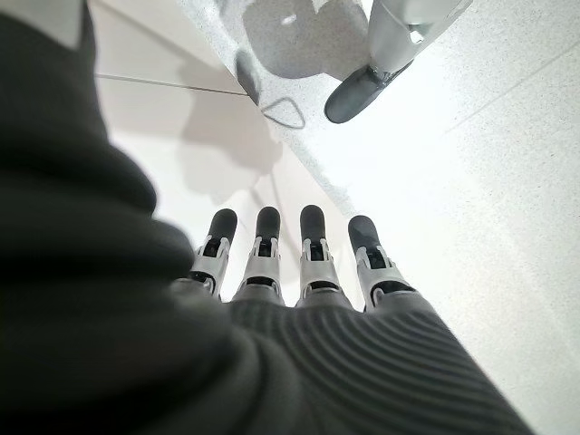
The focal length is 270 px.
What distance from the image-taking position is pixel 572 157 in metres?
0.49

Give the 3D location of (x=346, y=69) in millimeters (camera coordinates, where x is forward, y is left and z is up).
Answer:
(507, -151, 283)

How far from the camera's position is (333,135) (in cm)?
55.5

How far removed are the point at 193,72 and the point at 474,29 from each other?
484mm

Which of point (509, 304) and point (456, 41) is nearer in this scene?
point (456, 41)

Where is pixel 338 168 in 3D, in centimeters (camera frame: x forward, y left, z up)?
(57.7, -15.5, 11.1)

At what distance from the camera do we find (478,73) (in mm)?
475

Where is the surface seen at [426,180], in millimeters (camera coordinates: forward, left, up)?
(560, -332, 81)

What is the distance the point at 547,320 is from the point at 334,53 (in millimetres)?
788

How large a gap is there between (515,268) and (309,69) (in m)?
0.63

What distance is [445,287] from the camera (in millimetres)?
644

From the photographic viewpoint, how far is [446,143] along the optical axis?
52.7 centimetres

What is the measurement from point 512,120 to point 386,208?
0.27 metres

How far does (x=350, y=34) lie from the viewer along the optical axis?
1.592ft

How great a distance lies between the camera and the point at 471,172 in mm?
539

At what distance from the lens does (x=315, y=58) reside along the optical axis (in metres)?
0.51

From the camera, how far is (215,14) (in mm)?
507

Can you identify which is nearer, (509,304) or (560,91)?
(560,91)

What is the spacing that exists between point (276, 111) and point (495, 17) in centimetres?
39.9

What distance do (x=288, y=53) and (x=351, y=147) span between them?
218 millimetres
